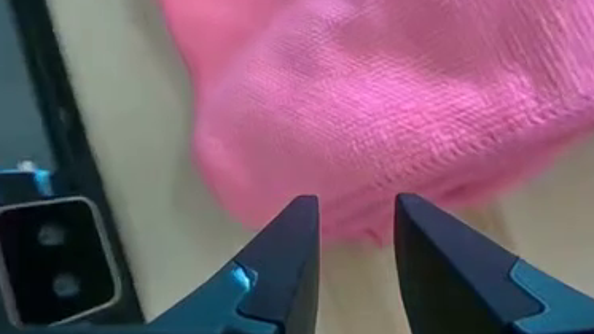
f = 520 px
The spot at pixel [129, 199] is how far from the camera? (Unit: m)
0.215 m.
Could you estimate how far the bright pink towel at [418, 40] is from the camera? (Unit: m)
0.139 m.
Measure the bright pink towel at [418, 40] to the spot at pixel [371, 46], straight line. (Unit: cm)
1.3 cm.
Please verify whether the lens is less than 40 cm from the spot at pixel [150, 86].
Yes.
